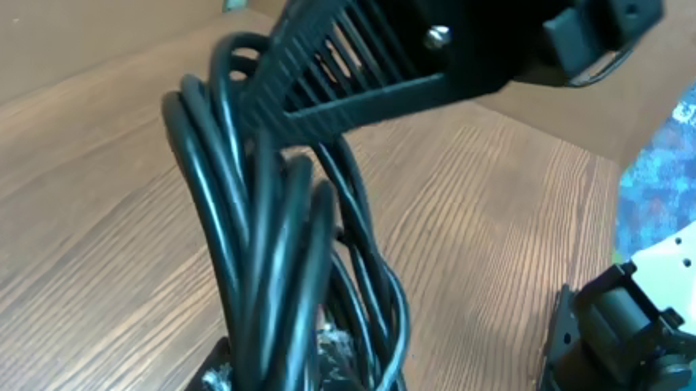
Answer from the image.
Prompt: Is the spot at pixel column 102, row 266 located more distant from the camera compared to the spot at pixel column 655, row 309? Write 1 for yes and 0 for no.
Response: 1

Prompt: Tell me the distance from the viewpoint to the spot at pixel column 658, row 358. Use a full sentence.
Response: The spot at pixel column 658, row 358 appears at a camera distance of 16.2 inches.

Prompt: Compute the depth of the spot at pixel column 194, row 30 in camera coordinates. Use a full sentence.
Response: From the lens, the spot at pixel column 194, row 30 is about 37.9 inches away.

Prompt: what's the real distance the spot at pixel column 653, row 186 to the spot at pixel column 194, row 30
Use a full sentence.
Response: The real-world distance between the spot at pixel column 653, row 186 and the spot at pixel column 194, row 30 is approximately 35.0 inches.

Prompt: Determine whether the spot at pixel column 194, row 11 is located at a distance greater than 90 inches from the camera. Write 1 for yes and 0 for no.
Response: 0

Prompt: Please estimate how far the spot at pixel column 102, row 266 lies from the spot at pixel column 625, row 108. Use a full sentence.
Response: From the spot at pixel column 102, row 266 to the spot at pixel column 625, row 108 it is 33.8 inches.

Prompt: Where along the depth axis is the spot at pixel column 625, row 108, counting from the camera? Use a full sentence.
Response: Measured from the camera, the spot at pixel column 625, row 108 is 36.3 inches away.

